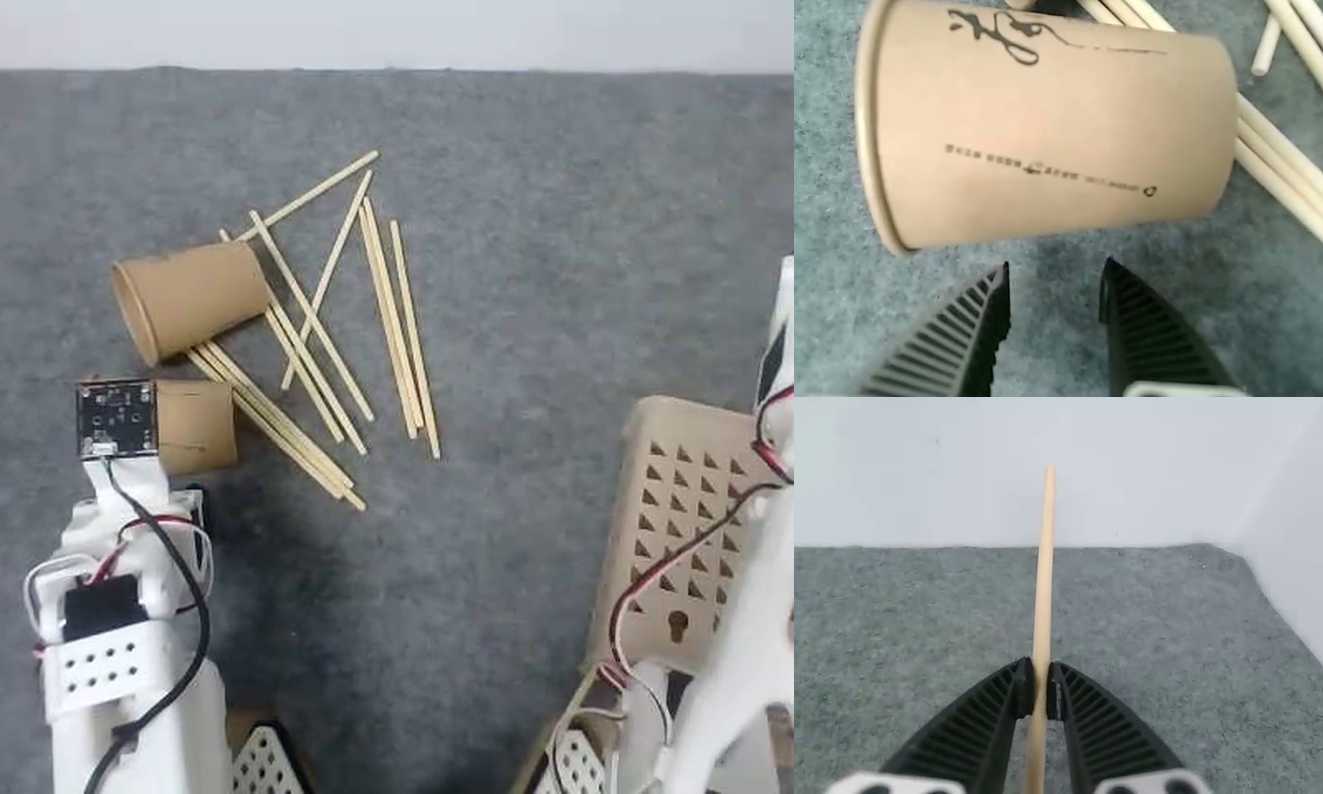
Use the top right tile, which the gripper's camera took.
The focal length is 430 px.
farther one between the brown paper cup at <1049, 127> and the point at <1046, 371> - The point at <1046, 371>.
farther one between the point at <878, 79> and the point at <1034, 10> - The point at <1034, 10>.
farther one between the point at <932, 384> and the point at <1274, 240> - The point at <1274, 240>.
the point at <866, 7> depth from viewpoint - 17.3 cm.
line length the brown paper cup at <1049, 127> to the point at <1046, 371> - 8.5 cm.
